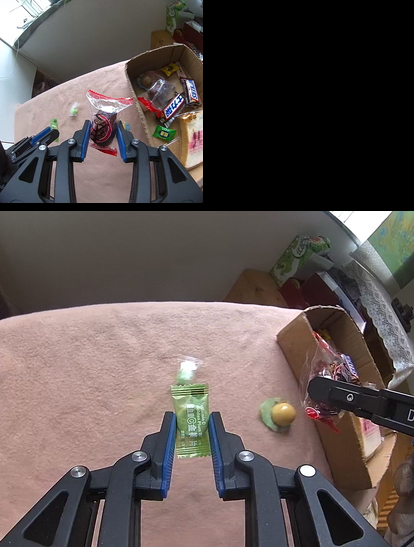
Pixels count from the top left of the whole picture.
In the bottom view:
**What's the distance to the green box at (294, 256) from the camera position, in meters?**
0.679

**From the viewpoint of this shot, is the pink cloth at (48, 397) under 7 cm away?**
No.

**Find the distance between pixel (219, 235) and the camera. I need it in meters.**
0.569

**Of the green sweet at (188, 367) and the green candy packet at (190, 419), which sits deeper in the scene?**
green sweet

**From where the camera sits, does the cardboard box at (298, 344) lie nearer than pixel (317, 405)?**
No.

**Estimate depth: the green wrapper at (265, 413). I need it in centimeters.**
22.1

